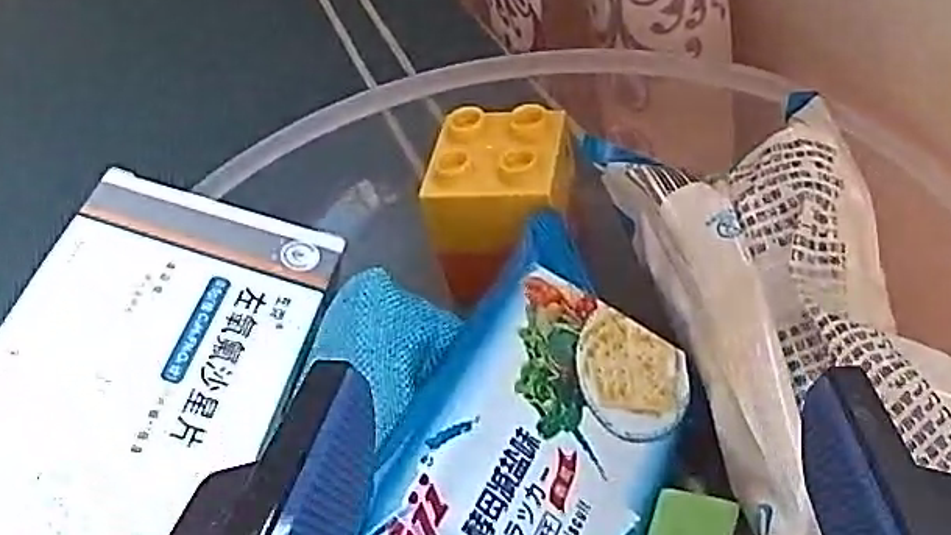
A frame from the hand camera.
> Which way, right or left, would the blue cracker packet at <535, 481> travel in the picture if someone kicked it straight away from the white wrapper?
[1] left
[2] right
[1]
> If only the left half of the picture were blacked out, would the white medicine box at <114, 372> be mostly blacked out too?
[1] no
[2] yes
[2]
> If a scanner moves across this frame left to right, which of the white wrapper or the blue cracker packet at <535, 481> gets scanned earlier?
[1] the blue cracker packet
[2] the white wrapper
[1]
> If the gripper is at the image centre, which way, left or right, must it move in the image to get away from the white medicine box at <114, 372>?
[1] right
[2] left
[1]
